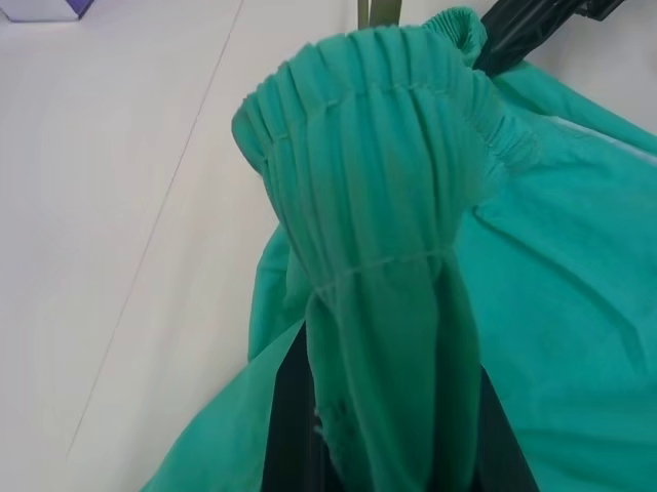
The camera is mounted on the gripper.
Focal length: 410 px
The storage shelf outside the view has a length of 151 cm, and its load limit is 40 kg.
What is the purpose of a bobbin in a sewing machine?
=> A bobbin holds the lower thread, which interlocks with the upper thread to form stitches.
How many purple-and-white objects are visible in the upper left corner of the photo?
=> One
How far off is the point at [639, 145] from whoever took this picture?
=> Looks like 16.2 centimeters.
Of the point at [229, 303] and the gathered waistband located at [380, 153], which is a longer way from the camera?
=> the point at [229, 303]
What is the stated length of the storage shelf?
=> 151 cm
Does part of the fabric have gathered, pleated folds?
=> Yes, it does.
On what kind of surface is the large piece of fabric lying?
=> The fabric is lying on a pale, whitish surface.
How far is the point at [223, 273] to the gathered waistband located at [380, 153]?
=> Straight line: 18.7 centimeters.
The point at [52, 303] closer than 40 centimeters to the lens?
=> Yes
